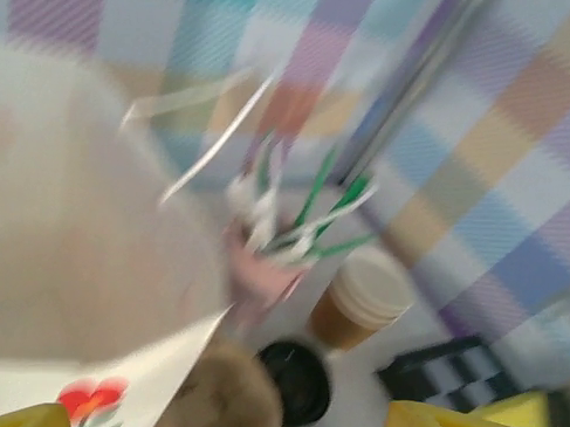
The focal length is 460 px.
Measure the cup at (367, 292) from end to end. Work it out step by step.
Actual size ≈ 12.8 cm
Edge pixels: (321, 339), (397, 263)
Size in pixels = √((397 − 321)² + (339 − 263)²) = 107 px
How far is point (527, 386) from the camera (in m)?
0.665
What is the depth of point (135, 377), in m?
0.212
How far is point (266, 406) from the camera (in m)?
0.393
